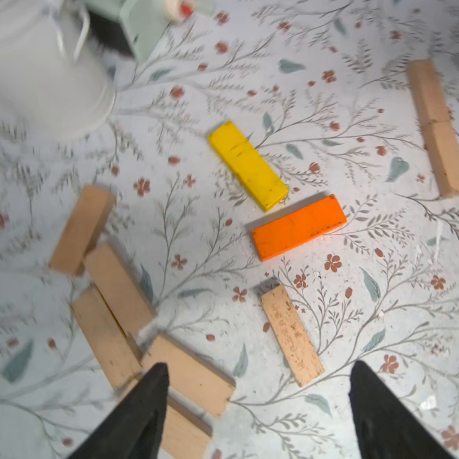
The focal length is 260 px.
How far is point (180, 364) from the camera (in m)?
0.21
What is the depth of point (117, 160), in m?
0.25
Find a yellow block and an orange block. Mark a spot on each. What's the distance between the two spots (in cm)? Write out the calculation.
Yellow block: pixel (248, 164), depth: about 24.7 cm
Orange block: pixel (298, 227), depth: about 23.8 cm
Gap in the image plane: about 7.3 cm
Depth gap = 24.7 - 23.8 = 0.9 cm
Total distance = sqrt(gap in the image plane^2 + depth gap^2) = sqrt(7.3^2 + 0.9^2) = 7.4 cm
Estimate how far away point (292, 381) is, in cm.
22.1
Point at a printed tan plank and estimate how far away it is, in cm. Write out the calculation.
Pixel: (292, 333)
Opposite edges: (275, 337), (302, 324)
Size in the image = sqrt((302 - 275)^2 + (337 - 324)^2) = 30 px
Physical size: about 2.5 cm
Distance = focal length * physical size / size in the image = 260 * 2.5 / 30 = 21.7 cm
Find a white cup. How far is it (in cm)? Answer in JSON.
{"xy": [21, 72], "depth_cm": 18.8}
